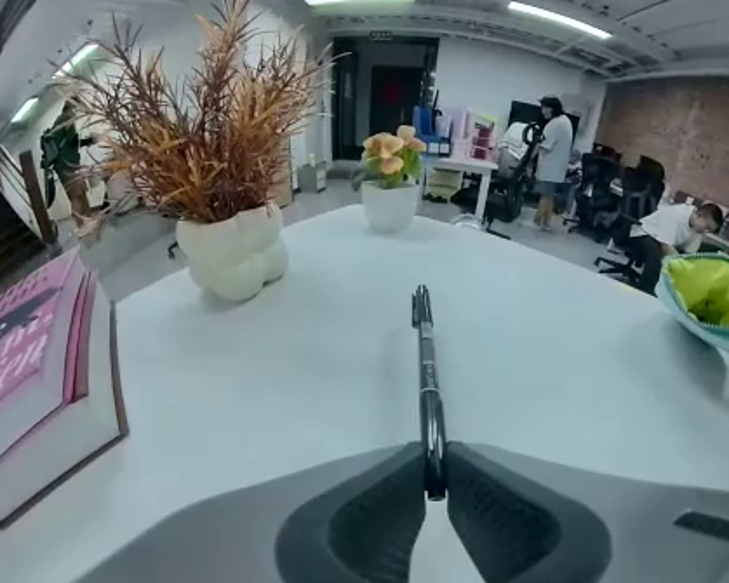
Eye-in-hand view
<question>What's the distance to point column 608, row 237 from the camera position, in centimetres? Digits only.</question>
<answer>230.9</answer>
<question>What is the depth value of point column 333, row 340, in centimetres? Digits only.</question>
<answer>21.0</answer>
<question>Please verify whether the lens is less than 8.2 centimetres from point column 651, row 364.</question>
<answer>No</answer>
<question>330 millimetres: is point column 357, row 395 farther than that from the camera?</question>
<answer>No</answer>
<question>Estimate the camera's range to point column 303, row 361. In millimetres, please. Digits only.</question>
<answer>192</answer>
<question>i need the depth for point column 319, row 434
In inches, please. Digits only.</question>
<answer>5.6</answer>
